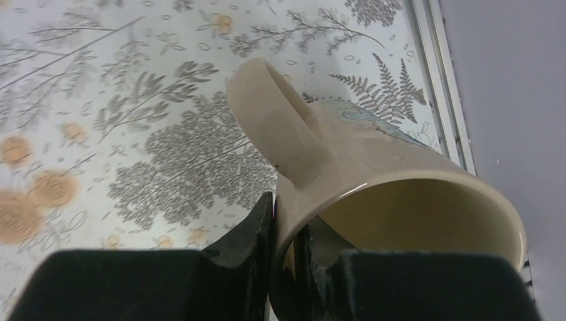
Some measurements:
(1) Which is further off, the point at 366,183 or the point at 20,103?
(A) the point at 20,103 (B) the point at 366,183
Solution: A
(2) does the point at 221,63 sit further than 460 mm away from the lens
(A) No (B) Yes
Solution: A
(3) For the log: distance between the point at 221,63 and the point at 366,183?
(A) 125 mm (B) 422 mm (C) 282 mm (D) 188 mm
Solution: D
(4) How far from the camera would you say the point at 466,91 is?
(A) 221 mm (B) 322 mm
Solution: B
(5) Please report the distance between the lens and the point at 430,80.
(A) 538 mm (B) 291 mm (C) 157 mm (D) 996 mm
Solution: B
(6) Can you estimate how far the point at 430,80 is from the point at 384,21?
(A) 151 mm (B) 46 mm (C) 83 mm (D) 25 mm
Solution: C
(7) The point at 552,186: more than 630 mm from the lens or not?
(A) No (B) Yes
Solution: A
